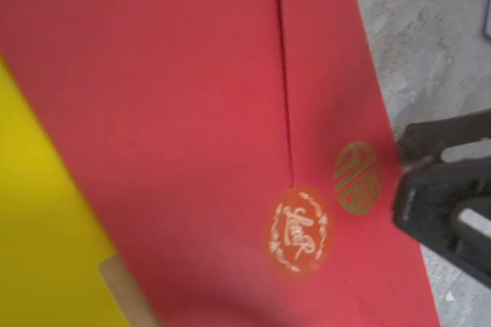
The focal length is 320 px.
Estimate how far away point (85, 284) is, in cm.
8.9
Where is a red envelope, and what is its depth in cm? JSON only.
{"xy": [174, 24], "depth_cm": 8.9}
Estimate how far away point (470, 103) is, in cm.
14.7
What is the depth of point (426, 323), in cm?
15.5
